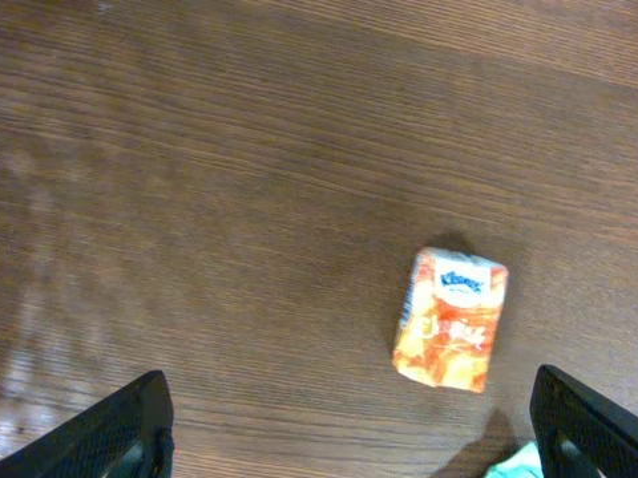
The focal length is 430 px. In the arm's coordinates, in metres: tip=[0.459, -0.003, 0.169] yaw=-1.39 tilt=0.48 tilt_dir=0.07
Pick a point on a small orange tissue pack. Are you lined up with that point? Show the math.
Small orange tissue pack: pixel (457, 280)
Where the gripper would land: (336, 298)
Error right in the picture ≈ 0.069 m
Error up in the picture ≈ 0.014 m
Picture right, in the arm's axes = (cos(yaw), sin(yaw)) = (cos(-1.39), sin(-1.39)) = (0.180, -0.984)
Picture up, in the arm's axes = (-sin(yaw), cos(yaw)) = (0.984, 0.180)
Move = error right * picture right + error up * picture up = 0.069 * (0.180, -0.984) + 0.014 * (0.984, 0.180) = (0.026, -0.065) m
Goal = tip + move = (0.459, -0.003) + (0.026, -0.065) = (0.485, -0.068) m
Length of the move = sqrt(0.026^2 + (-0.065)^2) = 0.070 m
Lined up (within 0.02 m)? 0.070 >= 0.02, so no
